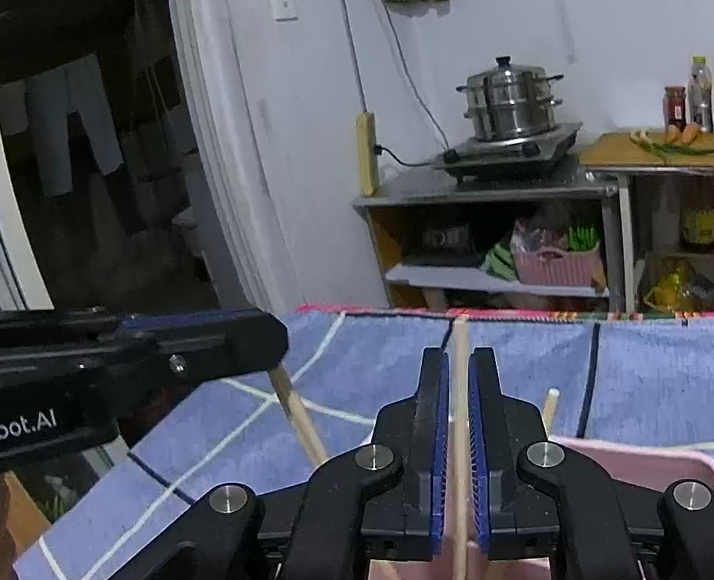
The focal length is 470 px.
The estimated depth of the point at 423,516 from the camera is 71 millimetres.
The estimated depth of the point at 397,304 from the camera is 1557 millimetres.
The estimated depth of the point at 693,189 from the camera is 1024 millimetres.
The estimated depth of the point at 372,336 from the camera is 550 millimetres.
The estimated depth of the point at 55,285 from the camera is 2643 millimetres.
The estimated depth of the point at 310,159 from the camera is 1224 millimetres.
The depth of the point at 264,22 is 1058 millimetres.
